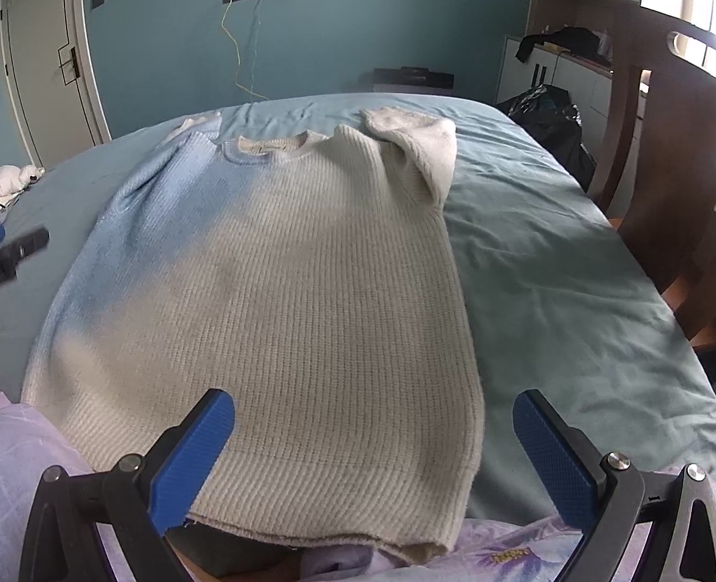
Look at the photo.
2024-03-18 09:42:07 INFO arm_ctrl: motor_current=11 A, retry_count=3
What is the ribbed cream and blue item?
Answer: A knit sweater
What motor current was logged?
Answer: The logged motor current was 11 A.
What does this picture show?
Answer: A cream and blue knit sweater lies spread out on a teal sheet in a room, with two gripper jaws in the foreground and a wooden chair at the right.
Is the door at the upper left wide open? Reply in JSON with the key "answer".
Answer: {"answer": "no"}
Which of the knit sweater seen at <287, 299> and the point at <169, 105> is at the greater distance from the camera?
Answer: point at <169, 105>
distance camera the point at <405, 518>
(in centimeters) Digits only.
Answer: 14.9
